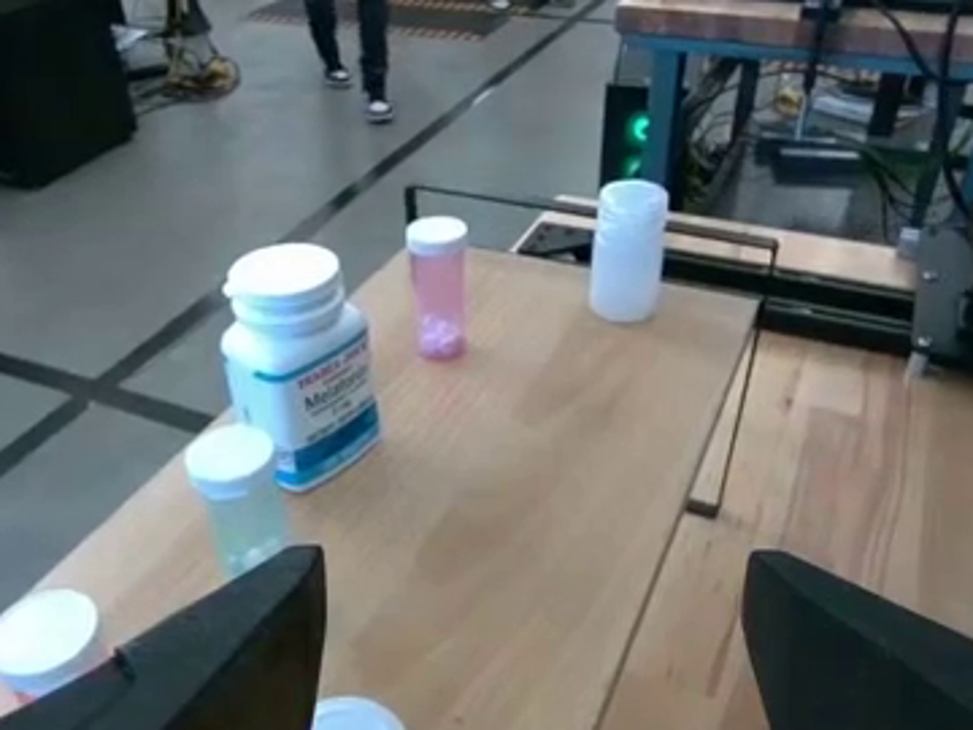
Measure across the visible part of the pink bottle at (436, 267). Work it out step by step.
Real size ≈ 6.4 cm
Endpoints: (436, 217), (436, 358)
Size in pixels = 358 − 217 = 141 px
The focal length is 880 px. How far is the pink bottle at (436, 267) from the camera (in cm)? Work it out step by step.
Distance from the camera = focal length × real size / size in pixels = 880 × 6.4 / 141 = 39.9 cm
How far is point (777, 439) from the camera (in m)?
0.591
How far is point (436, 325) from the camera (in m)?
0.404
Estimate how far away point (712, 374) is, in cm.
39.4
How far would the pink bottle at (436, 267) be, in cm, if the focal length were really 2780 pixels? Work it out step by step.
Distance from the camera = focal length × real size / size in pixels = 2780 × 6.4 / 141 = 126.2 cm
